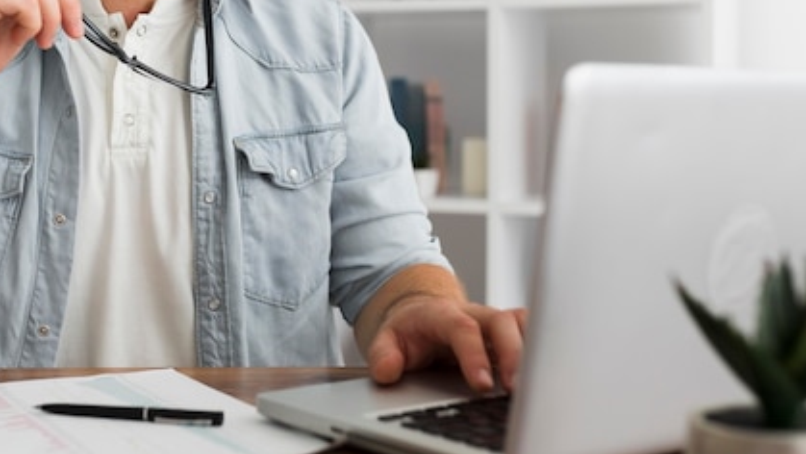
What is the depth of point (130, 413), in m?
1.002
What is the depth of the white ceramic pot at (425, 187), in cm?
293.2
